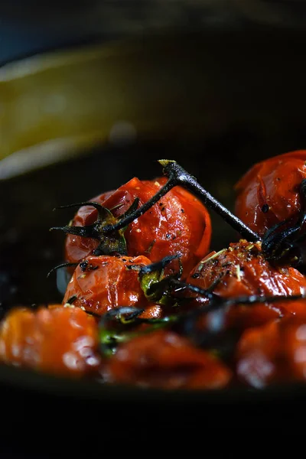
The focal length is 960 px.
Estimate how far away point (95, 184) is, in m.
0.274
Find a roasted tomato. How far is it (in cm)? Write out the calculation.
Pixel: (152, 226)
Edges: (73, 223), (210, 225)
Size in pixels = √((210 - 73)² + (225 - 223)²) = 137 px
Actual size ≈ 3.1 cm
Depth = focal length · actual size / size in pixels = 960 · 3.1 / 137 = 21.7 cm
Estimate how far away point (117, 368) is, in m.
0.161
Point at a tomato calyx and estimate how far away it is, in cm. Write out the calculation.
Pixel: (99, 227)
Edges: (56, 208), (123, 234)
Size in pixels = √((123 - 56)² + (234 - 208)²) = 72 px
Actual size ≈ 1.6 cm
Depth = focal length · actual size / size in pixels = 960 · 1.6 / 72 = 21.3 cm
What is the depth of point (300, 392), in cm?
14.9
